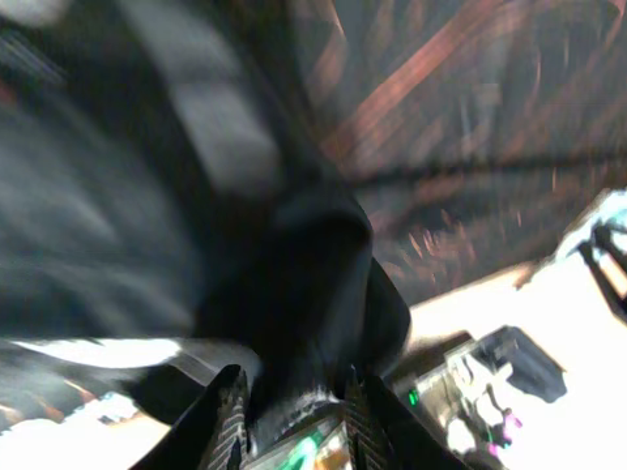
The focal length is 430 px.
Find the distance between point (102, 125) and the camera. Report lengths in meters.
0.083 m
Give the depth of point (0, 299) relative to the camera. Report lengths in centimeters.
9.5 cm
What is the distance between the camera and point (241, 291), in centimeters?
13.6 cm
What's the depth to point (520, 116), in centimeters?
20.7 cm
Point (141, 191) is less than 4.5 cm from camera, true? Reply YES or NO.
NO
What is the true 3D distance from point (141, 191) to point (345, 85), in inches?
2.5 in
